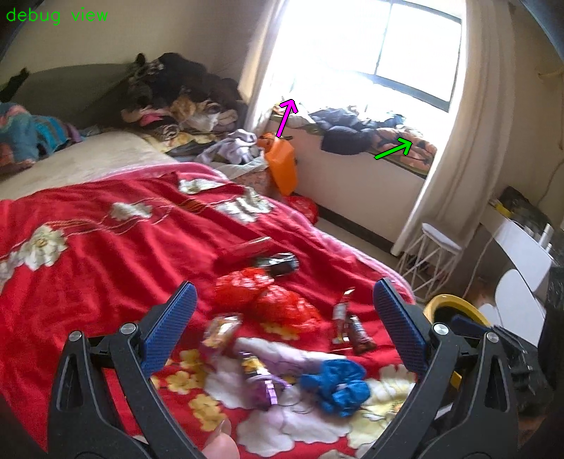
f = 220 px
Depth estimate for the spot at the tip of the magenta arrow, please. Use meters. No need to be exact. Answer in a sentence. The z-distance from the camera to the spot at the tip of the magenta arrow is 2.0 m.
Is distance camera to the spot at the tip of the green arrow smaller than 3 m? Yes.
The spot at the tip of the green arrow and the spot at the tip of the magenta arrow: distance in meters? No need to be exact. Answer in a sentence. In the real scene, the spot at the tip of the green arrow and the spot at the tip of the magenta arrow are separated by 1.3 m, point to point.
